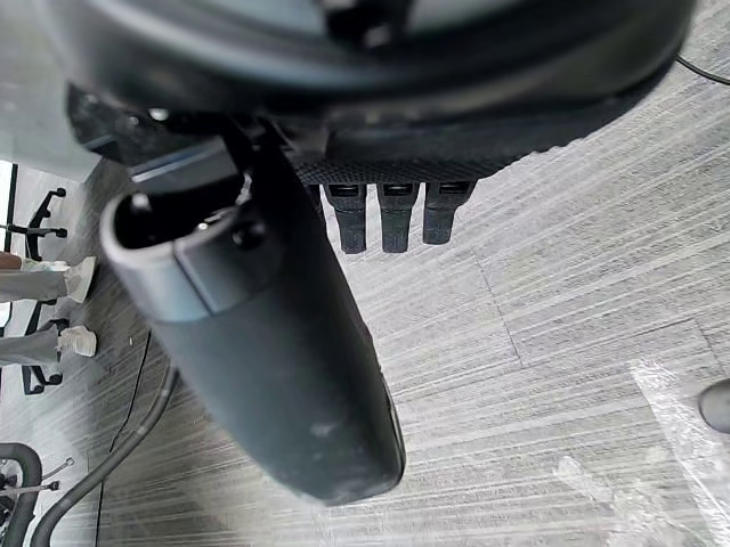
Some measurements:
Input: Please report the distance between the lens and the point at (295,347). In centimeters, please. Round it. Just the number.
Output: 6
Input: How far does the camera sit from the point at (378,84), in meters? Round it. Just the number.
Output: 0.04
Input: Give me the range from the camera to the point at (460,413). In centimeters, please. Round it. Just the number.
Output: 66
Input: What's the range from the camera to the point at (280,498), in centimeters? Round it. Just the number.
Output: 89
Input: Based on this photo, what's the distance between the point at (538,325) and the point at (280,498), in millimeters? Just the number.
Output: 772
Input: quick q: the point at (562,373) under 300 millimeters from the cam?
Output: no
